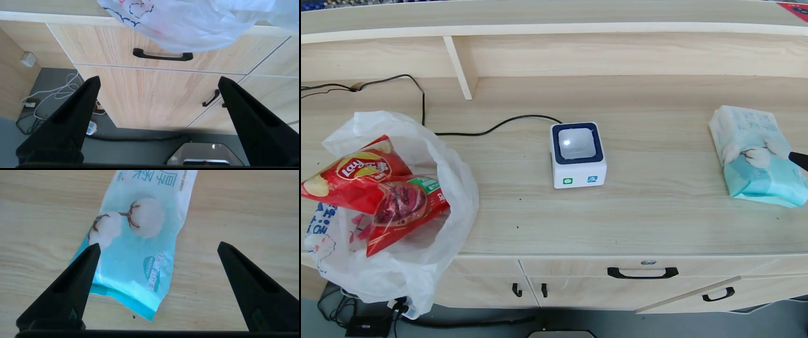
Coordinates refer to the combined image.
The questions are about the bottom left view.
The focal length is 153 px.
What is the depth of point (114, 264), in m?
0.186
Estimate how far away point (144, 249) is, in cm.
19.2
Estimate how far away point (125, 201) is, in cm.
20.9
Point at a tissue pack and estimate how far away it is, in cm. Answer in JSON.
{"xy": [135, 240], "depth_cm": 19.5}
